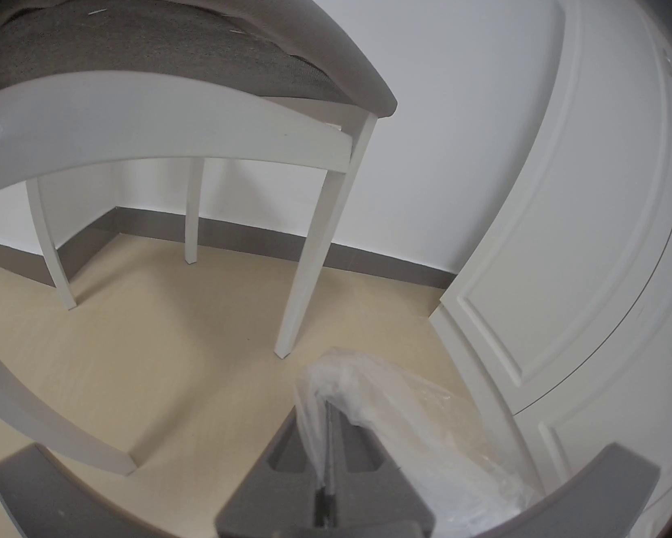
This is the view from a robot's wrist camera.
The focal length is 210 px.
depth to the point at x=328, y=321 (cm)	52.3
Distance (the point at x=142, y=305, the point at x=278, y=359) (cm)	32.5
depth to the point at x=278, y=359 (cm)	38.2
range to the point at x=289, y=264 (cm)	66.8
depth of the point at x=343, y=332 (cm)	50.9
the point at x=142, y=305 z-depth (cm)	34.2
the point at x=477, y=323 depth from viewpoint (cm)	50.3
